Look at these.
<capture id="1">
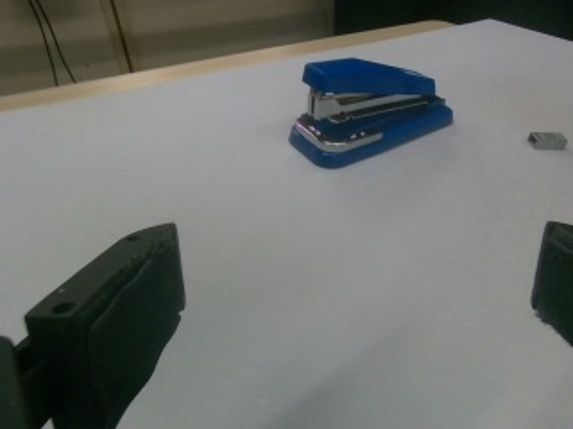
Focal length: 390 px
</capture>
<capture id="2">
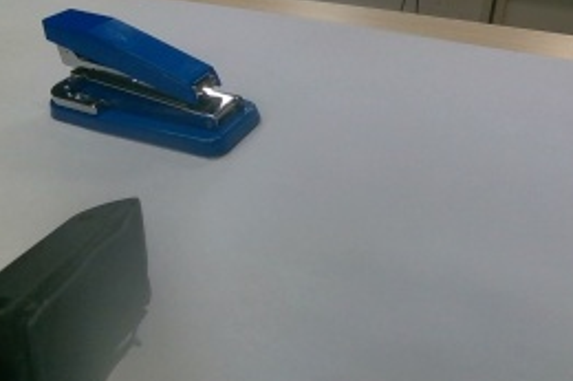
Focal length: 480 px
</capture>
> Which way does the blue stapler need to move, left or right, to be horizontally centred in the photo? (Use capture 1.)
left
